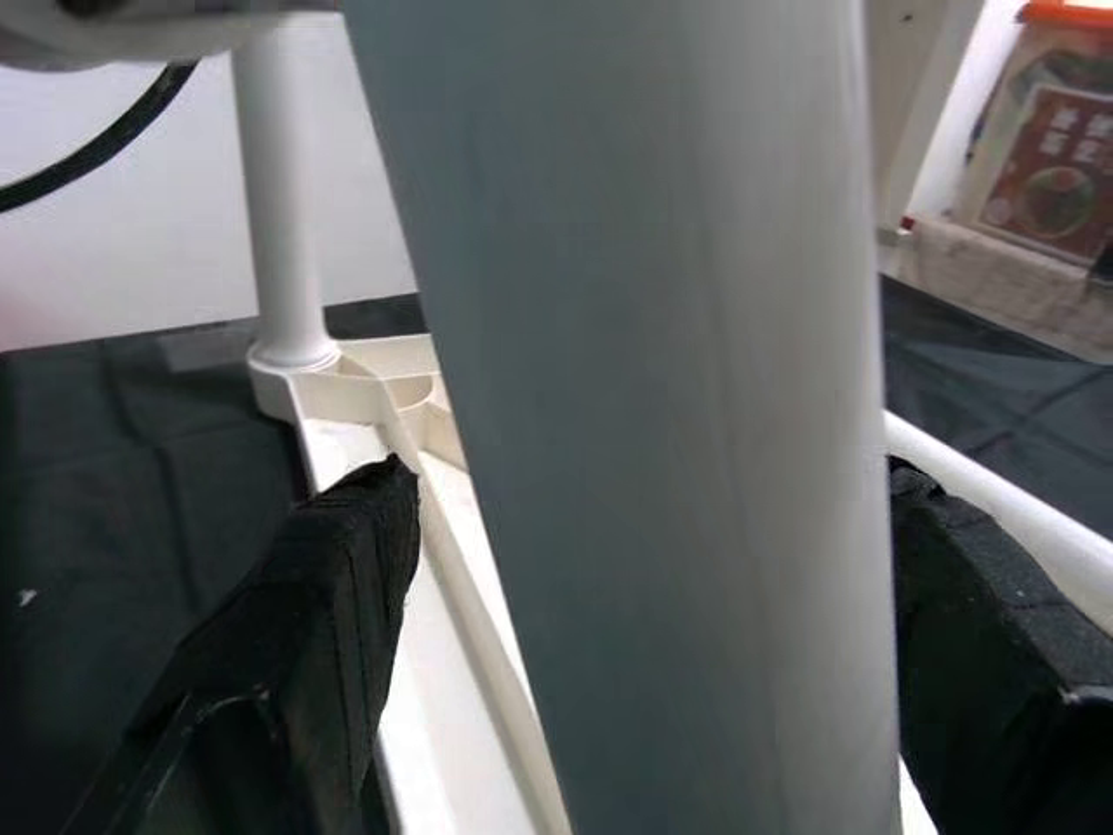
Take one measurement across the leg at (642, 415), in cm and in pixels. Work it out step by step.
True size ~ 3.7 cm
Endpoints: (459, 425), (881, 404)
Size in pixels = sqrt((881 - 459)**2 + (425 - 404)**2) = 423 px
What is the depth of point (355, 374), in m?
0.445
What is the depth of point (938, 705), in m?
0.072
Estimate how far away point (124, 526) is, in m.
0.345
